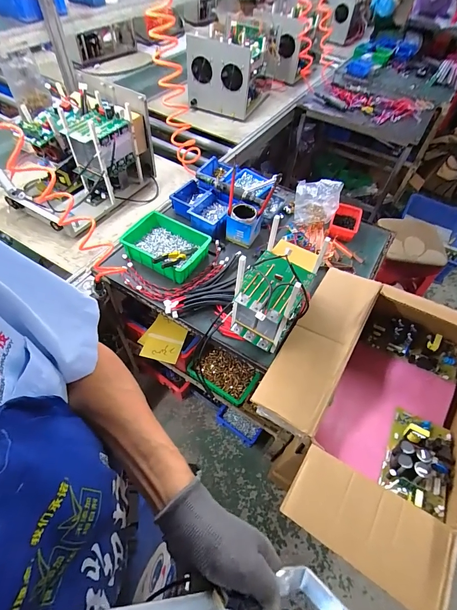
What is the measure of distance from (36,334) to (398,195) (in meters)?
2.523

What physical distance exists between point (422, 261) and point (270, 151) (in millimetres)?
1215

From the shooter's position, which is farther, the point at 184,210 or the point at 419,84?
the point at 419,84

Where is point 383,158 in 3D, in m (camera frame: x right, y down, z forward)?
(0.991, -0.937, 1.989)

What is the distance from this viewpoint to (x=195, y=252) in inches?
37.30

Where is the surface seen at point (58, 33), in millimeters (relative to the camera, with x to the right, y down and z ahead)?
(-599, -955, 1093)

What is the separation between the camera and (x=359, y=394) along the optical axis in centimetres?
86.5

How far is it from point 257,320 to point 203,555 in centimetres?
57.7

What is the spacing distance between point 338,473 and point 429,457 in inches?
9.53

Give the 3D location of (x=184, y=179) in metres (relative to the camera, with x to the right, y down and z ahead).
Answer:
(-0.184, -0.524, 1.295)

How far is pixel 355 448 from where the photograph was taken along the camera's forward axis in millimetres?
751

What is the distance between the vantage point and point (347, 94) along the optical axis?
1.649 meters

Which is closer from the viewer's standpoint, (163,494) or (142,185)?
(163,494)

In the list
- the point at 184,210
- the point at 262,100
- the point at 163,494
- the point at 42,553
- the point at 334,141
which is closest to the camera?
the point at 42,553

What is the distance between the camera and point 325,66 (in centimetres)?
171.3

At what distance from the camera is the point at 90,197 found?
3.716 feet

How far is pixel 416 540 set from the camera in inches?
22.22

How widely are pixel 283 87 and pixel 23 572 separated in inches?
79.20

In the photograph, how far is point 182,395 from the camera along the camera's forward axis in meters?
1.512

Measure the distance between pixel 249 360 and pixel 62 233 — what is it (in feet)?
2.442

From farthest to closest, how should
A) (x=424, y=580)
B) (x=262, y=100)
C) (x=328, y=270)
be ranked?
(x=262, y=100) > (x=328, y=270) > (x=424, y=580)

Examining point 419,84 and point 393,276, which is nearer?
point 393,276

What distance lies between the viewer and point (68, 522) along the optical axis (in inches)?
9.66
